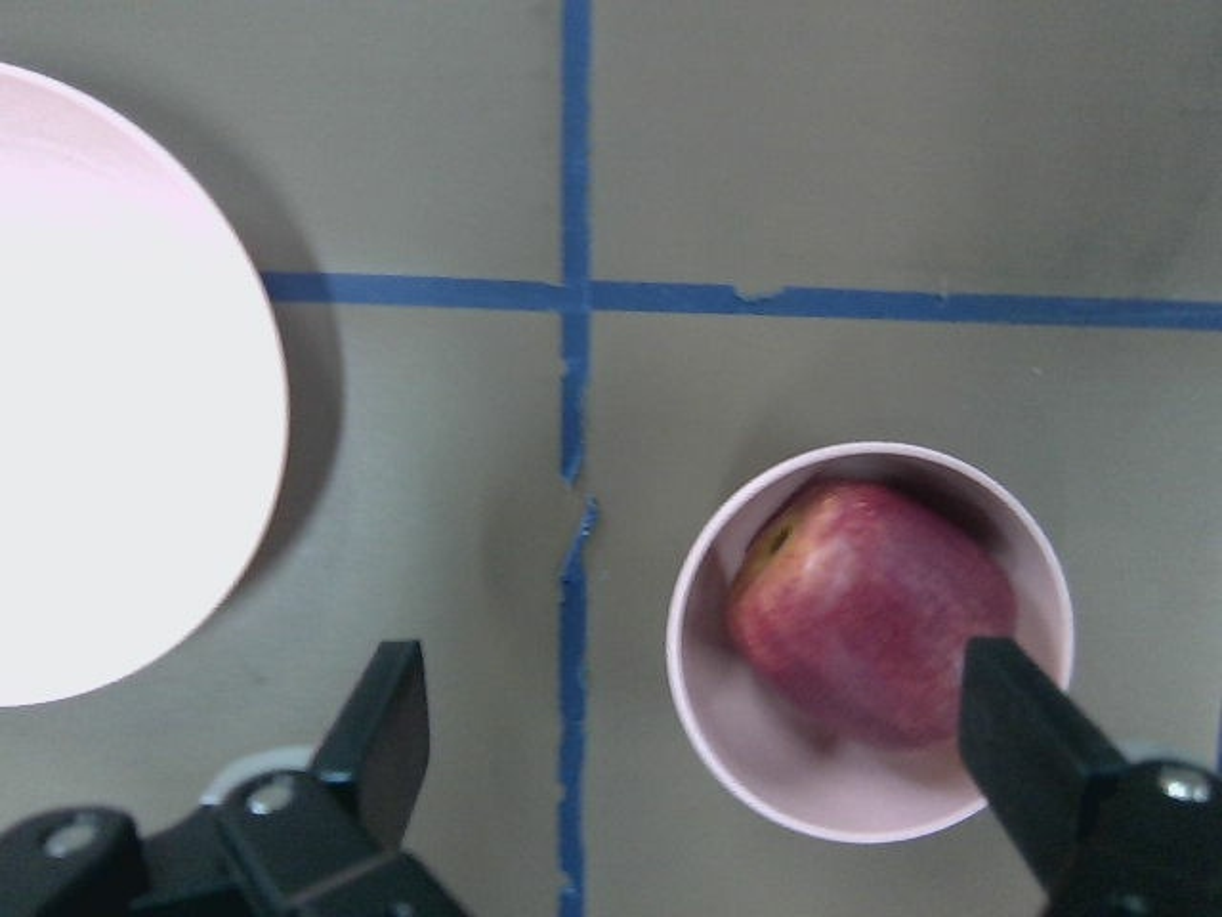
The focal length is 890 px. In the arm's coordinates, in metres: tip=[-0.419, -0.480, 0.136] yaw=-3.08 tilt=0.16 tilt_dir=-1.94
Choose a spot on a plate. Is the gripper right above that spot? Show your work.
Plate: at (142, 358)
Spot straight below the gripper: (641, 539)
Offset right in the picture ≈ -0.163 m
Offset up in the picture ≈ 0.065 m
Picture right, in the arm's axes = (cos(yaw), sin(yaw)) = (cos(-3.08), sin(-3.08)) = (-0.998, -0.062)
Picture up, in the arm's axes = (-sin(yaw), cos(yaw)) = (0.062, -0.998)
Move = offset right × picture right + offset up × picture up = -0.163 × (-0.998, -0.062) + 0.065 × (0.062, -0.998) = (0.167, -0.055) m
Target = tip + move = (-0.419, -0.480) + (0.167, -0.055) = (-0.252, -0.535) m
Length of the move = √(0.167² + (-0.055)²) = 0.176 m
Lined up (within 0.02 m)? 0.176 ≥ 0.02, so no
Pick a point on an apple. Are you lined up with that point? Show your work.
Apple: at (863, 593)
Spot straight below the gripper: (641, 539)
Offset right in the picture ≈ 0.061 m
Offset up in the picture ≈ -0.009 m
Picture right, in the arm's axes = (cos(yaw), sin(yaw)) = (cos(-3.08), sin(-3.08)) = (-0.998, -0.062)
Picture up, in the arm's axes = (-sin(yaw), cos(yaw)) = (0.062, -0.998)
Move = offset right × picture right + offset up × picture up = 0.061 × (-0.998, -0.062) + (-0.009) × (0.062, -0.998) = (-0.061, 0.005) m
Target = tip + move = (-0.419, -0.480) + (-0.061, 0.005) = (-0.480, -0.475) m
Length of the move = √((-0.061)² + 0.005²) = 0.061 m
Lined up (within 0.02 m)? 0.061 ≥ 0.02, so no
